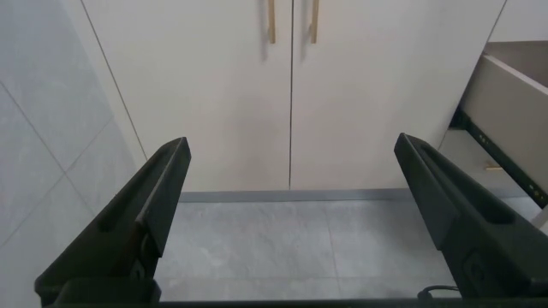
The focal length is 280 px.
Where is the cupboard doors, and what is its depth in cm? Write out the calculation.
Pixel: (282, 85)
Endpoints: (122, 95), (289, 95)
Apparent size = 289 - 122 = 167 px
True size ≈ 39.2 cm
Distance from the camera = focal length * true size / apparent size = 280 * 39.2 / 167 = 65.7 cm
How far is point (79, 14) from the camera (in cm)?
52.7
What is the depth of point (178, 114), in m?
0.684
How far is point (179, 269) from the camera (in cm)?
80.8
